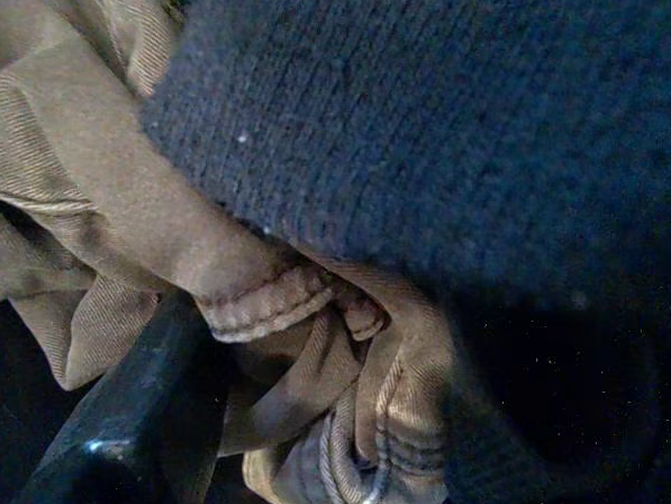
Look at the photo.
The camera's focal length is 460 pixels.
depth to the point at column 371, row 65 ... 5.1 centimetres
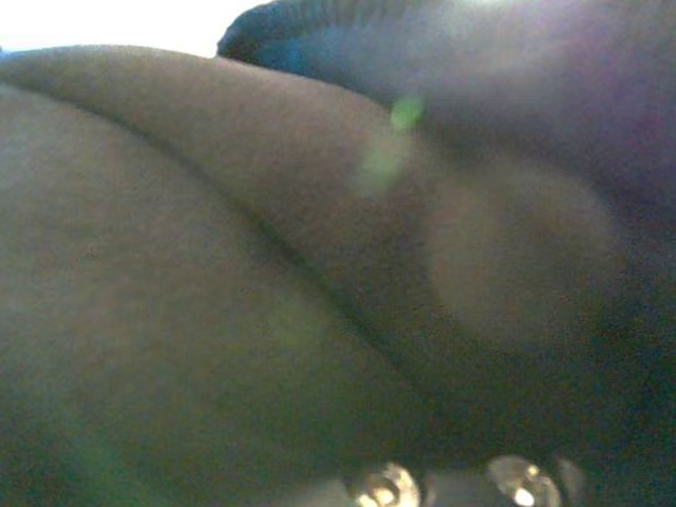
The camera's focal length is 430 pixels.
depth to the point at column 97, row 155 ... 6.2 centimetres
